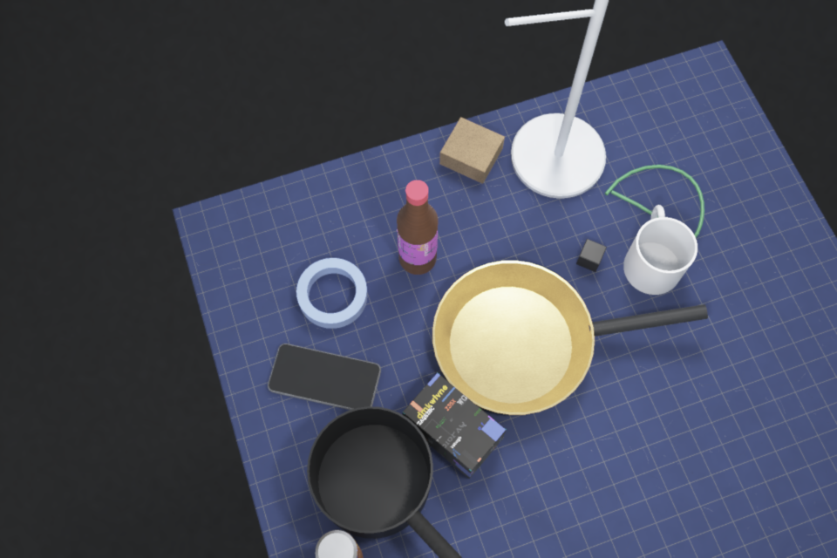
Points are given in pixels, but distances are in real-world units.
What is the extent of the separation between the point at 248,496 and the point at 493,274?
1.117 meters

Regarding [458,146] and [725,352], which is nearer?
[725,352]

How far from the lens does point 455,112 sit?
2610mm

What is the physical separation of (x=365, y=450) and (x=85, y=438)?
4.020 feet

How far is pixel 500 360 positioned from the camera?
4.463 feet

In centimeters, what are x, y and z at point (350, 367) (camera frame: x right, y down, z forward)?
(-10.3, 13.3, 135.3)

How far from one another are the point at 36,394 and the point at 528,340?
4.892 feet

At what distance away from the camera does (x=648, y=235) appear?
4.609 ft

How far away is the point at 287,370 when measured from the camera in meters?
1.352

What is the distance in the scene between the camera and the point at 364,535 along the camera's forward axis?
48.23 inches

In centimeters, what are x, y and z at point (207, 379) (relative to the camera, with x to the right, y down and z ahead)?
(-54.5, 26.0, 231.4)

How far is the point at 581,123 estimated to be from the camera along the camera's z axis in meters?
1.503

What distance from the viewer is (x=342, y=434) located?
1.315 m

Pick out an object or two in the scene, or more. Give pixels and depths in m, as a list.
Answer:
- mug (661, 252): 1.426 m
- box (472, 150): 1.455 m

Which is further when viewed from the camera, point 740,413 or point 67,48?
point 67,48

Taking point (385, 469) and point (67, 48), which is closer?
point (385, 469)

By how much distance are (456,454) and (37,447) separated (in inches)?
56.45

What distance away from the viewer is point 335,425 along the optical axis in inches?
49.30
